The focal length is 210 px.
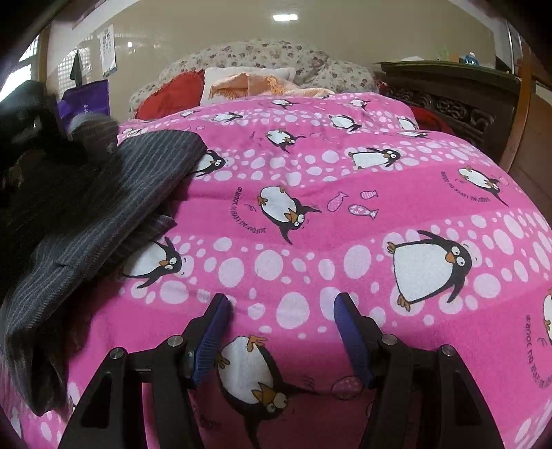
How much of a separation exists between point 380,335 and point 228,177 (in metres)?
0.185

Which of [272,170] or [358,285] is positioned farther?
[272,170]

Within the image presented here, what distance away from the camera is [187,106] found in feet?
2.423

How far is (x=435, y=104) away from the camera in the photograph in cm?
49.8

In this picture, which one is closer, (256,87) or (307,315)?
(307,315)

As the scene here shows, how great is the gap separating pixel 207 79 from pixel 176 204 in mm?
895

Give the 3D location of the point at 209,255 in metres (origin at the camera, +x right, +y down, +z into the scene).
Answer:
(-0.046, 0.008, 0.139)

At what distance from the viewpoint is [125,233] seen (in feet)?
0.443

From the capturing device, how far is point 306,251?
0.440 ft

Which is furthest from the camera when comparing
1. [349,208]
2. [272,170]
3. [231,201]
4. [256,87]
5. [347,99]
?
[256,87]

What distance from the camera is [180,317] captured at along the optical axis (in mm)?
105

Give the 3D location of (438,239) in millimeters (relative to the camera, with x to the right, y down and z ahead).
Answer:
(97, -3, 102)

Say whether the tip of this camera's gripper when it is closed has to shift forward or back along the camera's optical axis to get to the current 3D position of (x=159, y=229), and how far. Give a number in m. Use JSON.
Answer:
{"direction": "forward", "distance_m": 0.030}

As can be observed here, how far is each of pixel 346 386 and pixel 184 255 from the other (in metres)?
0.128

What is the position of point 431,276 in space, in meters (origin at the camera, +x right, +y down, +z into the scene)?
(0.079, 0.017, 0.088)

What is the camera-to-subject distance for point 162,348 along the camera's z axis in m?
0.067

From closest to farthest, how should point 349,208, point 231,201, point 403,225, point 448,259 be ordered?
point 448,259 < point 403,225 < point 349,208 < point 231,201

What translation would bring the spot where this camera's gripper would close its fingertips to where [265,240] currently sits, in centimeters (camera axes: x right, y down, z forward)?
(-1.0, -3.8, 1.6)

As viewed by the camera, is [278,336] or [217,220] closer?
[278,336]

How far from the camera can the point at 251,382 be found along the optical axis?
8.1 cm

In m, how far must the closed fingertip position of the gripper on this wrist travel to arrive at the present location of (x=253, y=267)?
0.028

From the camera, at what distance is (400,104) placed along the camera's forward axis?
0.379 metres

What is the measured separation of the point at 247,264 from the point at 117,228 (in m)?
0.108

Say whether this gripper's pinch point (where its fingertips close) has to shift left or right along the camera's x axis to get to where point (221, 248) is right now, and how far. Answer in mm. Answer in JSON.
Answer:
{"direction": "left", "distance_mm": 40}

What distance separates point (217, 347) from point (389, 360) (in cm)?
7.4

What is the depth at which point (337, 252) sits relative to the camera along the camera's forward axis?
0.127 metres

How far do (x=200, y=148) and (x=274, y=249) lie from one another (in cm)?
16.7
